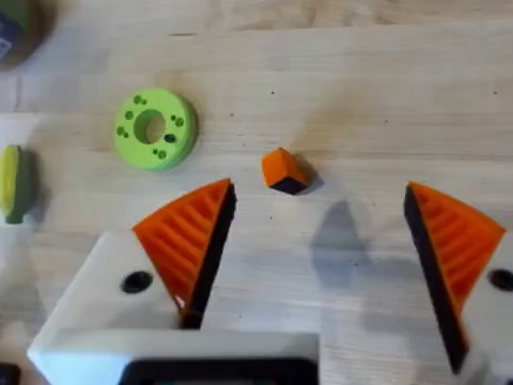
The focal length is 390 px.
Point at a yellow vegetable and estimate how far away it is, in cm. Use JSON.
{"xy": [11, 182], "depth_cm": 42.8}
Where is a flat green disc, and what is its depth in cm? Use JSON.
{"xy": [155, 128], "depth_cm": 42.9}
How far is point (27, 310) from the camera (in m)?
0.439
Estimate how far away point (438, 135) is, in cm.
37.1
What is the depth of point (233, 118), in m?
0.415
